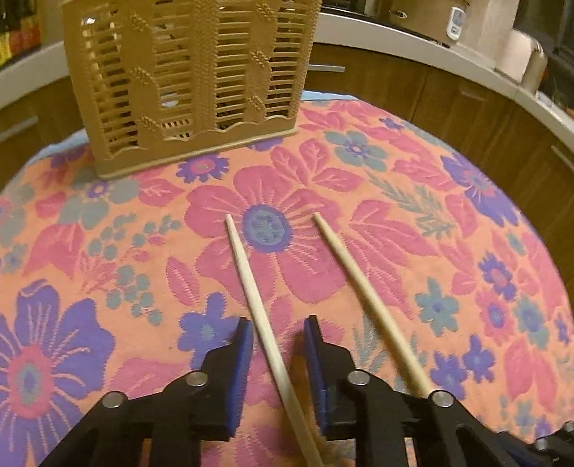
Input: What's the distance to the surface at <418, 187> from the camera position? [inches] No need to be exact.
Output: about 9 in
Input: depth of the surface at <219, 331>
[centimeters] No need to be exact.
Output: about 12 cm
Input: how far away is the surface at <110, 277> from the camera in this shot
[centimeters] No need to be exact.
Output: about 13 cm
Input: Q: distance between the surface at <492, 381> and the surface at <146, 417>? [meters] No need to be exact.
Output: about 0.18 m
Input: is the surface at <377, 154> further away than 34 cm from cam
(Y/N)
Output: N
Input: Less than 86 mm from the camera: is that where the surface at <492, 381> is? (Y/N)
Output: N
